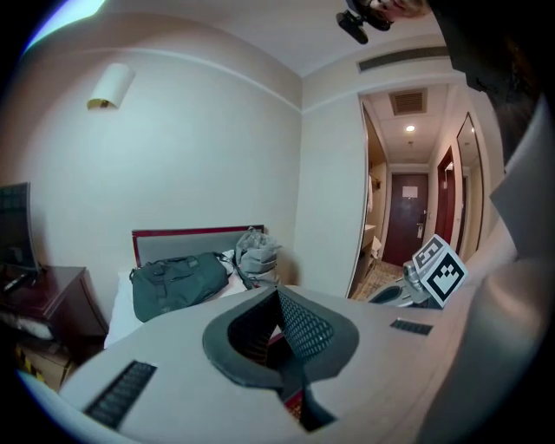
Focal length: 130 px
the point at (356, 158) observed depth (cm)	89
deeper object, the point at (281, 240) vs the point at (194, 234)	point at (281, 240)
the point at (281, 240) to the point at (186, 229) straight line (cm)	84
